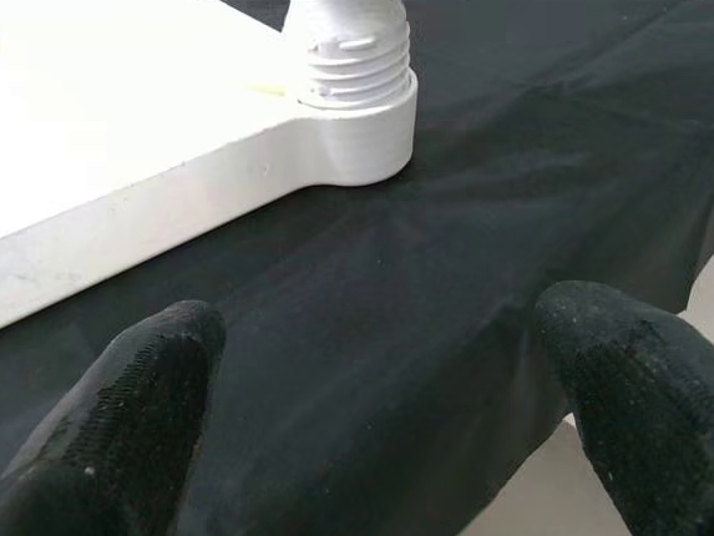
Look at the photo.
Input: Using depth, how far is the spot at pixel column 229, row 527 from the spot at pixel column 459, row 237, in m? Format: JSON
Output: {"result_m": 0.152}
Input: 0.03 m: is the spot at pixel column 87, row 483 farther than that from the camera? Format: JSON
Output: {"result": true}
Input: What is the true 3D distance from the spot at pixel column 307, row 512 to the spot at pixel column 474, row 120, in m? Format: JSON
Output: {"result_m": 0.241}
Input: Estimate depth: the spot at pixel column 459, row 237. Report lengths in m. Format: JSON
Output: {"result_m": 0.237}
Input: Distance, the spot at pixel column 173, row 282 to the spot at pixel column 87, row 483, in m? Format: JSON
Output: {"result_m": 0.178}
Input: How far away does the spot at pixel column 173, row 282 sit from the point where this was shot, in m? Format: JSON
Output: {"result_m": 0.228}
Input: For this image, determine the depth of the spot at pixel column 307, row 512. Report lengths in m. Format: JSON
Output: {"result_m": 0.164}
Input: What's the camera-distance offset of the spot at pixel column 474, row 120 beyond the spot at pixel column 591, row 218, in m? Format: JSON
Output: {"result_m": 0.069}
